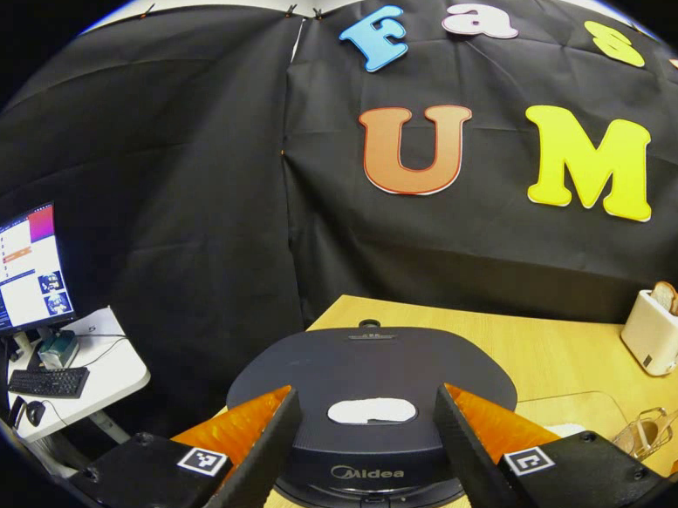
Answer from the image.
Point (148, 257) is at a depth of 69.2 cm.
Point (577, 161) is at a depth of 41.5 cm.
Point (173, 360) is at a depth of 77.0 cm.
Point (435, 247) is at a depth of 66.8 cm.
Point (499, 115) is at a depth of 50.6 cm.
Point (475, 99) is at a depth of 53.0 cm.
